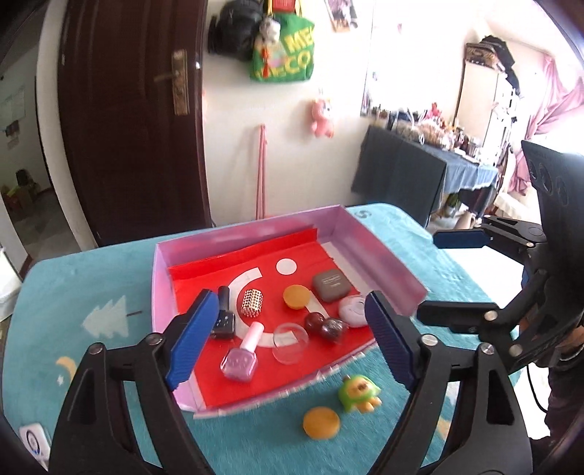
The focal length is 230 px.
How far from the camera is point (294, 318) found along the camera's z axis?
11.25 inches

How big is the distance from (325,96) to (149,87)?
0.98 m

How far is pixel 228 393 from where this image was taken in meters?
0.19

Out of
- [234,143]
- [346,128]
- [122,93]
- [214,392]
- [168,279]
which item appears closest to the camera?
[214,392]

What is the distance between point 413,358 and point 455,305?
63 millimetres

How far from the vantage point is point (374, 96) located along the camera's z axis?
4.203 ft

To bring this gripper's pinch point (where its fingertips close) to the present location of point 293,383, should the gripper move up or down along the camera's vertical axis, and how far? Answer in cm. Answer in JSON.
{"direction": "down", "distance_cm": 12.9}

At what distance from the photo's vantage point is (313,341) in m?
0.26

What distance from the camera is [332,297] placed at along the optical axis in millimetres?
299

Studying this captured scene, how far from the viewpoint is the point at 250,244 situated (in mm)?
352

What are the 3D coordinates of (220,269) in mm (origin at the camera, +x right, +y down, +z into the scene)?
(-107, 56, 336)

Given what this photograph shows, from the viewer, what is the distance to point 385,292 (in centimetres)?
32.7

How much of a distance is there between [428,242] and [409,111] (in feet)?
4.63

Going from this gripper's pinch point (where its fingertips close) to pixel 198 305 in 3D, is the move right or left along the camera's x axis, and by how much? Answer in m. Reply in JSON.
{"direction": "left", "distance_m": 0.043}

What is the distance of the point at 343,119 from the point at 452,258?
121.4 centimetres

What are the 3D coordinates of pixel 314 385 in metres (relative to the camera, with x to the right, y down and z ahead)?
(0.028, 0.174, 0.214)

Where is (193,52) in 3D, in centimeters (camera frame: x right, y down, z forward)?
(-34.7, -65.3, 56.0)

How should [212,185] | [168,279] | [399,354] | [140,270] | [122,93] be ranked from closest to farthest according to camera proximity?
[399,354] < [168,279] < [140,270] < [122,93] < [212,185]

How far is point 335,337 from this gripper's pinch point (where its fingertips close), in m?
0.16

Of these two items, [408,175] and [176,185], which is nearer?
[176,185]

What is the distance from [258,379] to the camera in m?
0.21

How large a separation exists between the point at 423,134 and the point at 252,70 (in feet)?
3.65

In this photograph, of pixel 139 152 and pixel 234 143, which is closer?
pixel 139 152

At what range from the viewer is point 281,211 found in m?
1.57

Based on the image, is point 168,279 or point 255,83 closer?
point 168,279

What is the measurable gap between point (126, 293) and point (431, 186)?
133.6 cm

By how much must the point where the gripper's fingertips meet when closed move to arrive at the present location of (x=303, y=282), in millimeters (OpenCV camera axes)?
(21, 40, 205)
